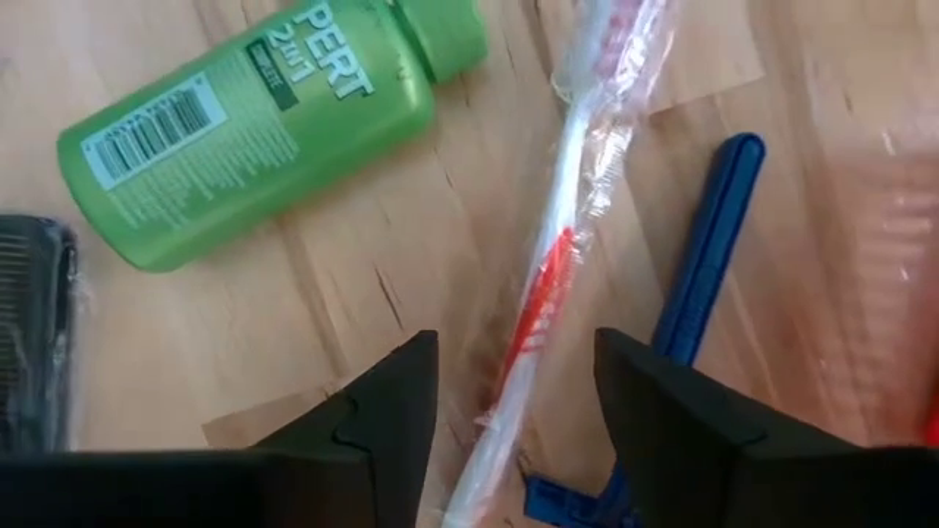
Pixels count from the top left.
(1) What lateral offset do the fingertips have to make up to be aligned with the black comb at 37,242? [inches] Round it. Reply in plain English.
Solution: Just about 5 inches to the left.
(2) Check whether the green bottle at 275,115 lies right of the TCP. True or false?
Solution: false
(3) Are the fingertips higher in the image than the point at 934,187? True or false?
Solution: False.
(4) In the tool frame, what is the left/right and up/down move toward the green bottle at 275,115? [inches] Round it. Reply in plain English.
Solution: It's 2 inches to the left and 2 inches up in the gripper's frame.
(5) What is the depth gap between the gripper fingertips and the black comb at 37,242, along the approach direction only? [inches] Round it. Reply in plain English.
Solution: Approximately 1 inch.
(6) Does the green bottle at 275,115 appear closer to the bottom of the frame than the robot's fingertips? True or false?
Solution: False.
